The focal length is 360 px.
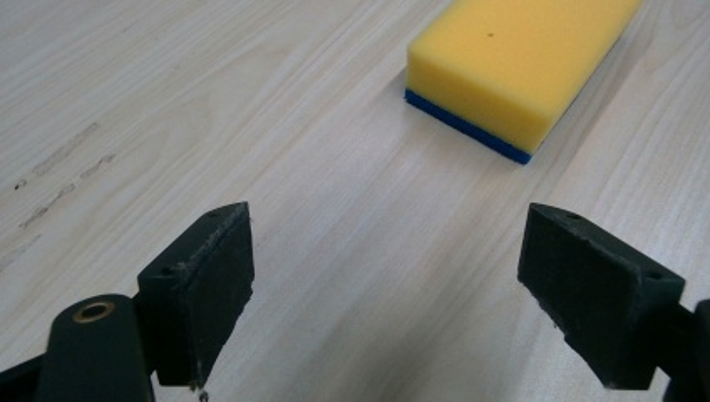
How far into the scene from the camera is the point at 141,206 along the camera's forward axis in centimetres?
17.5

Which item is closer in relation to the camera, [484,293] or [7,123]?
[484,293]

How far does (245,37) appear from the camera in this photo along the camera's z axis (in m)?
0.223

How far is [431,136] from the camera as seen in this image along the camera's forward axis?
0.586 feet

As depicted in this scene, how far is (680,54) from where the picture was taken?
0.620 ft

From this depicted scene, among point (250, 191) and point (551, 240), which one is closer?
point (551, 240)

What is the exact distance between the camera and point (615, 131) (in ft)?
0.562

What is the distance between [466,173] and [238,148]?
0.372ft

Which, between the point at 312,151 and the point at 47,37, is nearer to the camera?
the point at 312,151

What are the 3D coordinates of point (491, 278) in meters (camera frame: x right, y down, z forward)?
(0.055, 0.031, 0.146)

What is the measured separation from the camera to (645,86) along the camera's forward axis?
182 mm

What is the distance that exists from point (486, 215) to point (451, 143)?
0.131 feet

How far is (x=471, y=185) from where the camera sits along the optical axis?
0.165 meters

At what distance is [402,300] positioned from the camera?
0.145 meters

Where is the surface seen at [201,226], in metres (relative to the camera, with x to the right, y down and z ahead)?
(-0.034, 0.006, 0.081)

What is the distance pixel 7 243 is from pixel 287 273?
0.139 m

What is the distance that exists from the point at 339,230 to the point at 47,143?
0.569ft

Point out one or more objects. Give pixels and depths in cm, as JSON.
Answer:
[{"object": "sponge", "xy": [509, 62], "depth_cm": 15.0}]
